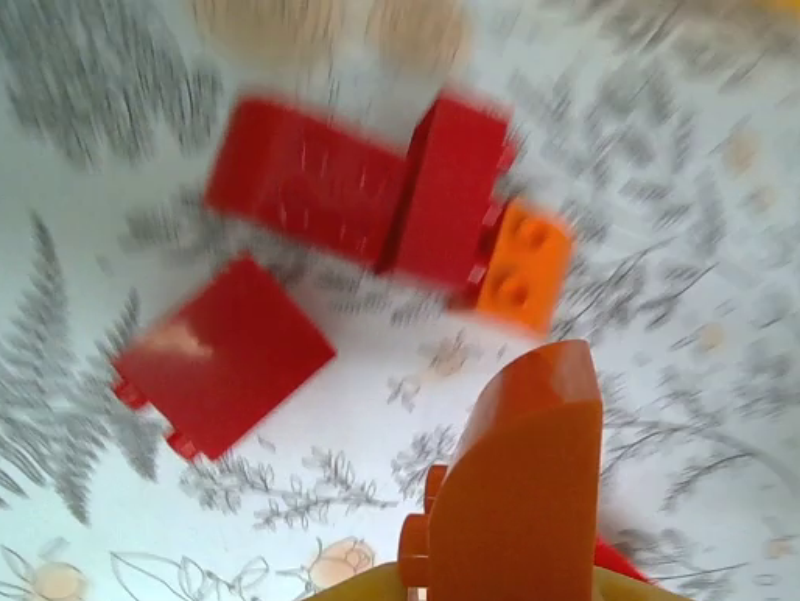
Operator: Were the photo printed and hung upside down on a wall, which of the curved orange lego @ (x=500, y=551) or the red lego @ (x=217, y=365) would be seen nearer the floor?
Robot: The red lego
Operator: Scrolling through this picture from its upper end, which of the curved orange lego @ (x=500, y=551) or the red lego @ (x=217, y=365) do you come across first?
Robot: The red lego
